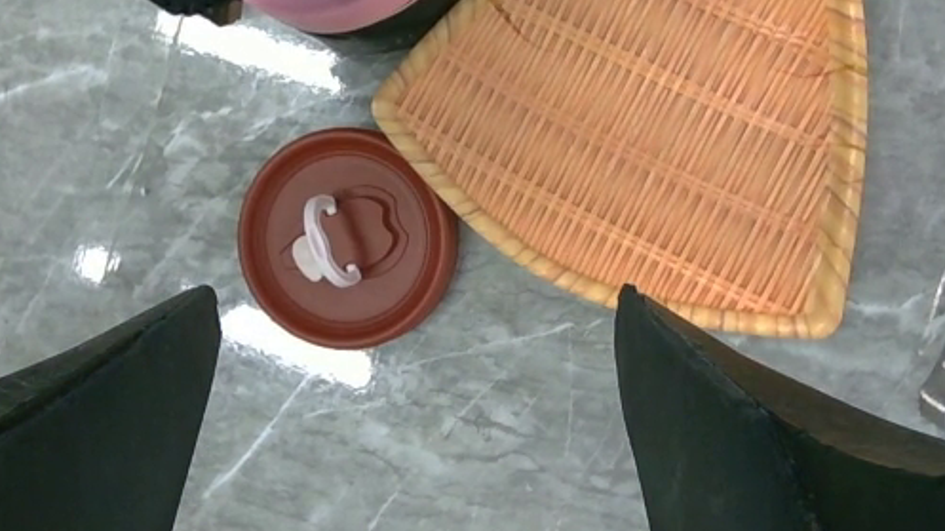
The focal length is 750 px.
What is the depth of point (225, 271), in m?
0.41
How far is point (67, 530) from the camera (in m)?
0.09
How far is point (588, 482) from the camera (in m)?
0.38
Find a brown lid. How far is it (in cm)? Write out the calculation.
Position in the image: (348, 236)
Opposite edges: (267, 160), (415, 326)
Apparent size = sqrt((415 - 267)^2 + (326 - 160)^2) = 222 px
Physical size ≈ 11.5 cm
Depth = focal length * physical size / apparent size = 750 * 11.5 / 222 = 38.9 cm
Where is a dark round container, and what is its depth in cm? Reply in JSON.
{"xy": [421, 4], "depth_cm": 33.0}
